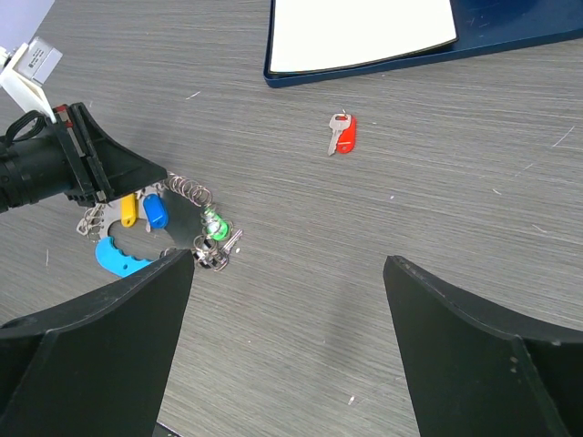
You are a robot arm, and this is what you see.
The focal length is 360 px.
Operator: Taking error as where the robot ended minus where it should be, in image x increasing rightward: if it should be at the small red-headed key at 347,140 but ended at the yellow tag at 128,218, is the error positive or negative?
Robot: negative
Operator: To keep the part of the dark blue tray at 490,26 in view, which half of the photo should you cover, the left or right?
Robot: left
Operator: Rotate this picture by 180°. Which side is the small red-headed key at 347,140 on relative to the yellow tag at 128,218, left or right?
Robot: left
